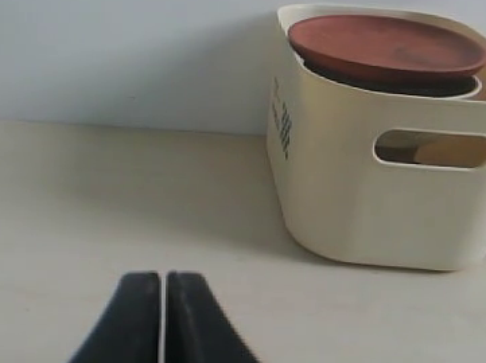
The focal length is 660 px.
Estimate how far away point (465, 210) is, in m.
0.46
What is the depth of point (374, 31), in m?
0.54
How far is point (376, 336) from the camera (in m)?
0.42
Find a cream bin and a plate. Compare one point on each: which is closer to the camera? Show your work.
Cream bin: at (408, 172), depth ≈ 44.7 cm
Plate: at (388, 46), depth ≈ 50.0 cm
Compare the depths: 44.7 < 50.0
Closer: cream bin
